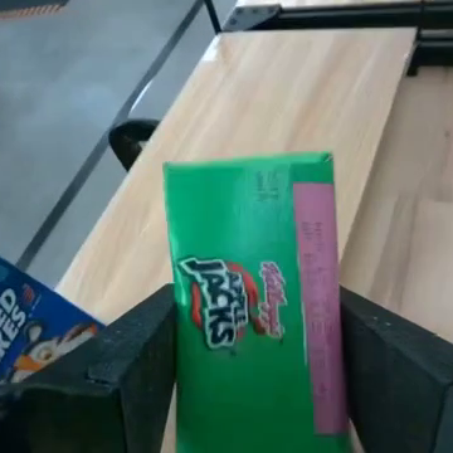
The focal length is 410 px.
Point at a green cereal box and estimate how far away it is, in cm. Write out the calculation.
Position in the image: (251, 206)
Opposite edges: (179, 309), (337, 301)
Size in the image = sqrt((337 - 179)^2 + (309 - 301)^2) = 158 px
Actual size: about 3.4 cm
Depth = focal length * actual size / size in the image = 410 * 3.4 / 158 = 8.8 cm
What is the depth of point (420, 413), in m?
0.064
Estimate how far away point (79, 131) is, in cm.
201.8
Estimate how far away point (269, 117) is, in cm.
33.7
